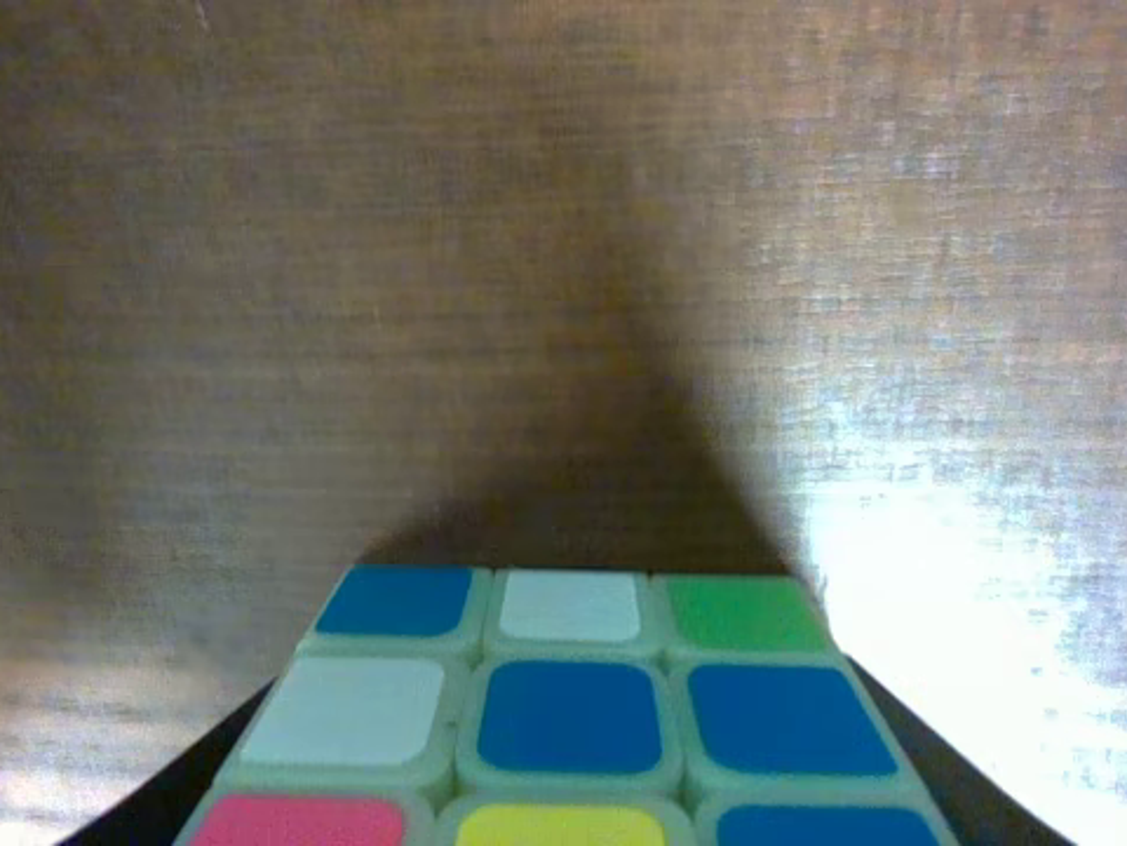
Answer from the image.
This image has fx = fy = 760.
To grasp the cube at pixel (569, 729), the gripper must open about 19 millimetres.
